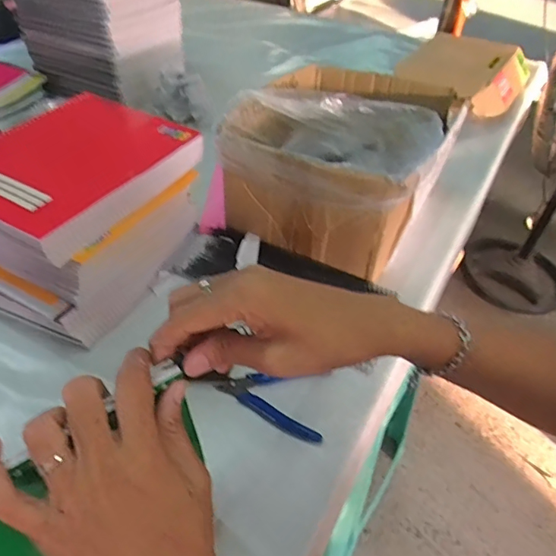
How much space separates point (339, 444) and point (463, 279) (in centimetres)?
135.8

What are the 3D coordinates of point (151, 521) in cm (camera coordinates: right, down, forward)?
(-6.3, 12.2, 23.7)

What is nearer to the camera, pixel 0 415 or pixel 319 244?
pixel 0 415

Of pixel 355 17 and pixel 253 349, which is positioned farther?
pixel 355 17

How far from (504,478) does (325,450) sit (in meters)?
0.993

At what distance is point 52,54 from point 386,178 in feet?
2.504

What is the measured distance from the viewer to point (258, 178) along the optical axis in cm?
58.4

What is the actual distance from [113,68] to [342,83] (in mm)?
425

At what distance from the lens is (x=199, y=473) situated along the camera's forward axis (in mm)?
267

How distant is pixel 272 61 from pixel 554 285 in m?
1.281

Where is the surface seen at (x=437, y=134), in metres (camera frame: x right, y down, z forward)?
(0.195, -0.176, 0.581)

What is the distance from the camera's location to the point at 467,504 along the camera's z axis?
46.47 inches

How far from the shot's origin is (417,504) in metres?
1.179

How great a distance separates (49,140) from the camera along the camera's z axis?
57.5 centimetres

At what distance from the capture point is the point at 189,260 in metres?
0.631

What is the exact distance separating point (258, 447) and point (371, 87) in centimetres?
55.9

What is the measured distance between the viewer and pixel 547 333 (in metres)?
1.516

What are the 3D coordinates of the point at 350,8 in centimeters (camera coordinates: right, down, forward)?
(26.9, -99.7, 175.4)

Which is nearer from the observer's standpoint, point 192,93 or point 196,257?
point 196,257

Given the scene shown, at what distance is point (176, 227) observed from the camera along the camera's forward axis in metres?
0.627

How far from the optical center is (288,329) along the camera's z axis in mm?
271

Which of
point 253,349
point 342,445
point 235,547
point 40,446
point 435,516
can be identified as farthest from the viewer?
point 435,516

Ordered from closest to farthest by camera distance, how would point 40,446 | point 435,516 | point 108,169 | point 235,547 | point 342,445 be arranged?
point 40,446 < point 235,547 < point 342,445 < point 108,169 < point 435,516
